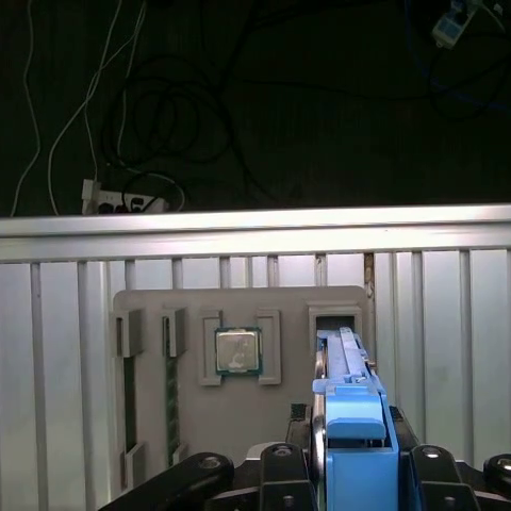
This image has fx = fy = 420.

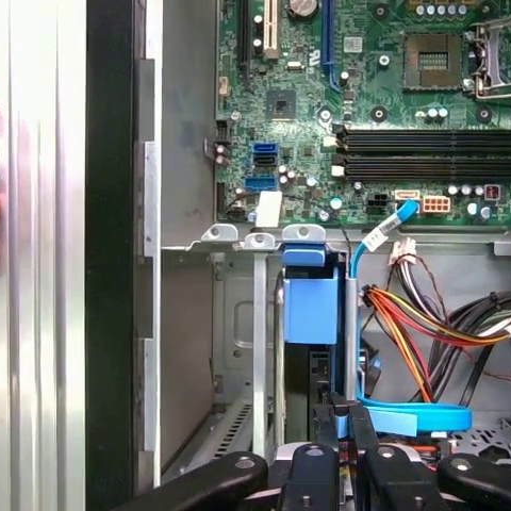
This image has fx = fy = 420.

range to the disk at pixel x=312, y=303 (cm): 17.1
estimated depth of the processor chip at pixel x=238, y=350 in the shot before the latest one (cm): 33.0
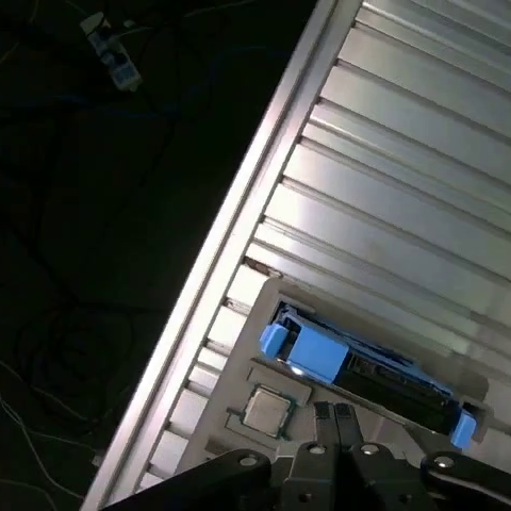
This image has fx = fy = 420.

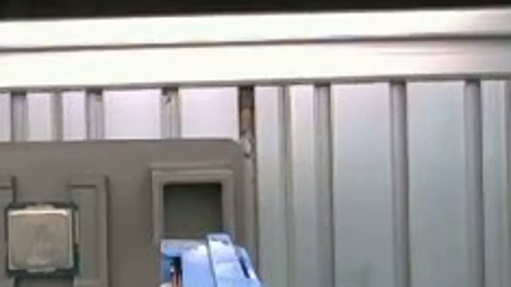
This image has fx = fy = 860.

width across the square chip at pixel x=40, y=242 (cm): 3.4
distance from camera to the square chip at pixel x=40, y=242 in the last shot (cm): 43.4
